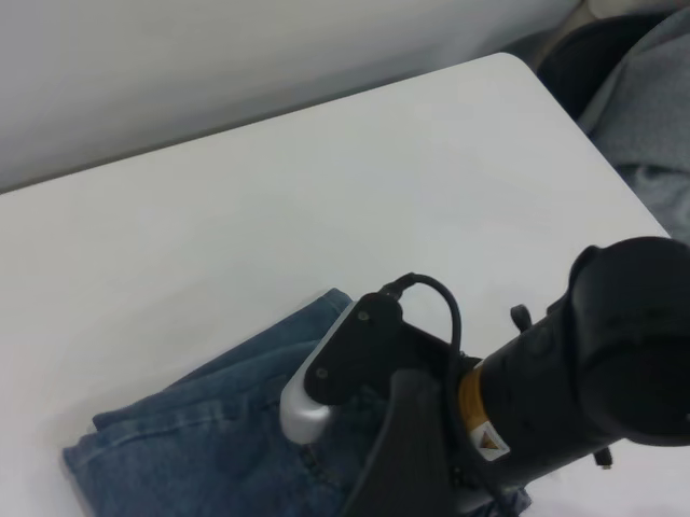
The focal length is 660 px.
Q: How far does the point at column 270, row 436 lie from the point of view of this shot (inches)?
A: about 16.0 in
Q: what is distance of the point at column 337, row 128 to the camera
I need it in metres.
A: about 0.581 m
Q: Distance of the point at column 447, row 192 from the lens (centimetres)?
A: about 58.3 cm
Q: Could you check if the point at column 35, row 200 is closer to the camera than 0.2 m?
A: no
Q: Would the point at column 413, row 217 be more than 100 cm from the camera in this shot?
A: no
